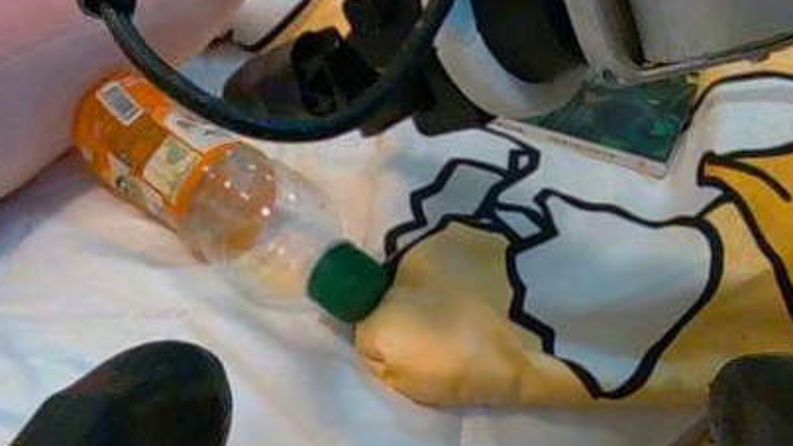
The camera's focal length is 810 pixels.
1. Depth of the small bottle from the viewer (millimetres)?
356 millimetres
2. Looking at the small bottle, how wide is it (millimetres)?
55 millimetres
